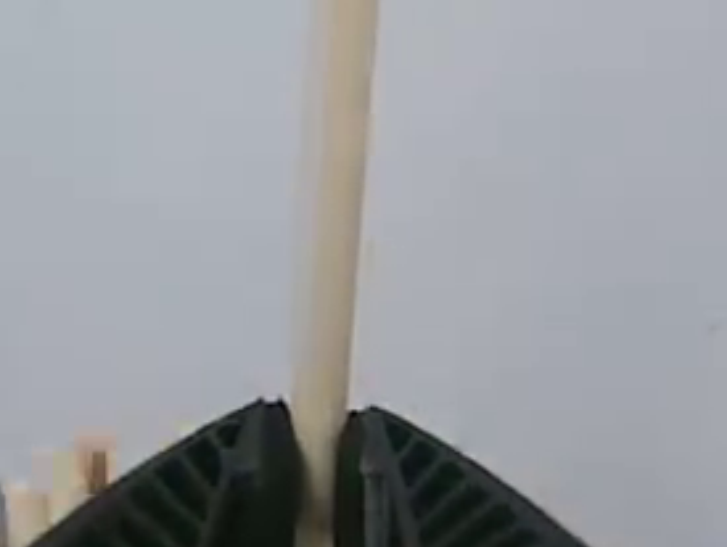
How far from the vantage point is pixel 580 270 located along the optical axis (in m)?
0.404

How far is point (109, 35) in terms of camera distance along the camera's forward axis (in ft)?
1.280

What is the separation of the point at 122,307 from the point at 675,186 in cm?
19.9

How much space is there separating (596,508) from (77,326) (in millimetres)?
202

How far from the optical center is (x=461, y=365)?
0.427 m

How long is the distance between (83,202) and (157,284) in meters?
0.039

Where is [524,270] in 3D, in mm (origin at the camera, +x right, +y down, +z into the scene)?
(55, -1, 407)

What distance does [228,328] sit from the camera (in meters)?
0.433

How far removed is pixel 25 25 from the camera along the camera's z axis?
0.392 meters

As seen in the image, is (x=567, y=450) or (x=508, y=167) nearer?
(x=508, y=167)

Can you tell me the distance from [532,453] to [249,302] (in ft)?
0.384

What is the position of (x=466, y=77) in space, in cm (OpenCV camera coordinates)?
(3.3, -6.3, 37.9)

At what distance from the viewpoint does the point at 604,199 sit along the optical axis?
39.1 centimetres

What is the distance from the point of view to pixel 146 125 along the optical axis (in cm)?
40.2

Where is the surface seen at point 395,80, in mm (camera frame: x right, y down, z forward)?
(10, -62, 382)

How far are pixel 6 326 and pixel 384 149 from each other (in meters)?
0.159

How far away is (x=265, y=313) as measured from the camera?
0.428 meters

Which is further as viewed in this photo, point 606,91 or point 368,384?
point 368,384

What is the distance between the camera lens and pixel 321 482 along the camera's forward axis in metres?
0.130

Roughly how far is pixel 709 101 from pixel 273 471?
28.8 cm

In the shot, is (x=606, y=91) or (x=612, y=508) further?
(x=612, y=508)
